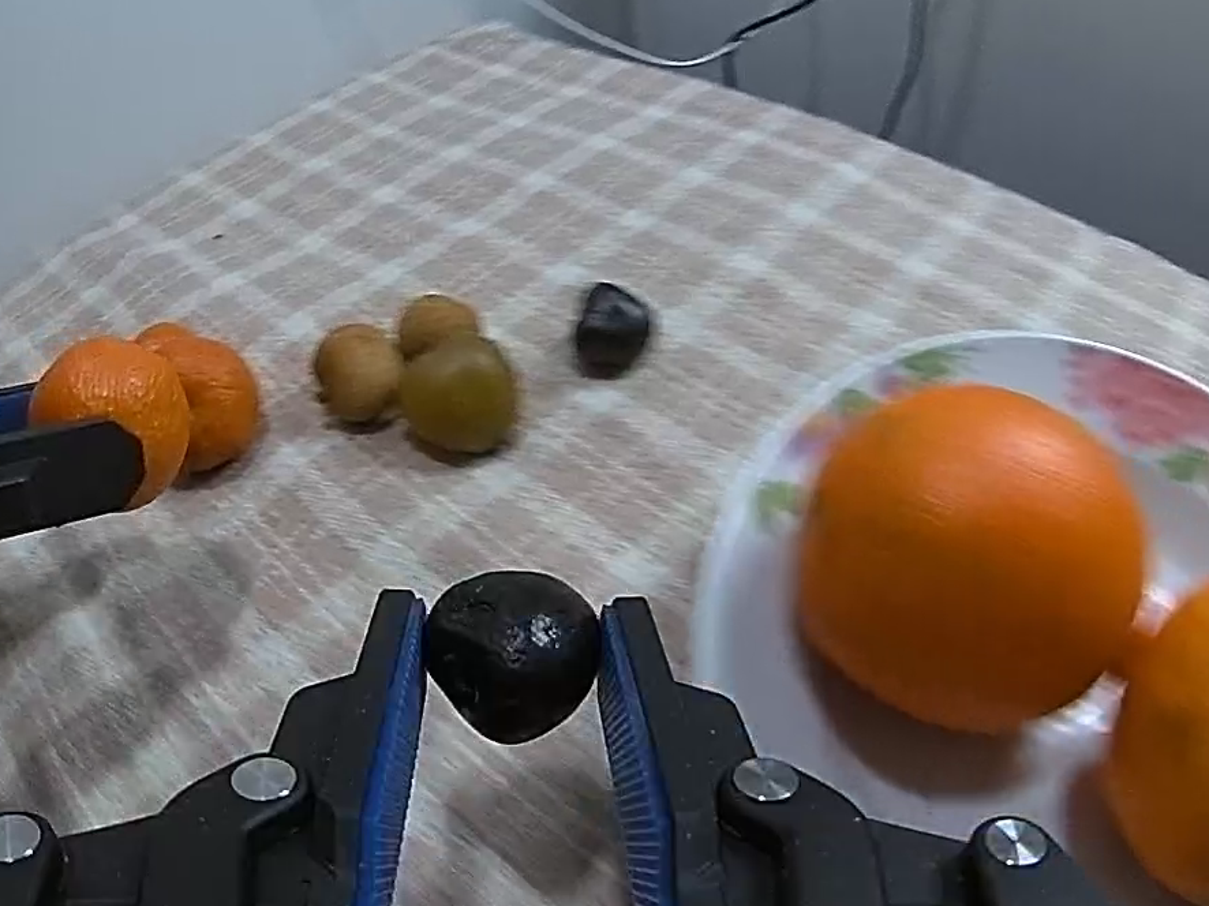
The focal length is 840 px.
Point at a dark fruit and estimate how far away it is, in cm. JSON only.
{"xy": [513, 644], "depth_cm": 10.8}
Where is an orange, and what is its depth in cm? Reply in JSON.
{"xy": [969, 539], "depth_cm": 11.7}
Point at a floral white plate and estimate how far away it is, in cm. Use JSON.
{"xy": [961, 781], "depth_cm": 13.9}
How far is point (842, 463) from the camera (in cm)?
13.9
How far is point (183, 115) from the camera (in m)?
0.380
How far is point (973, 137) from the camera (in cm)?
43.3
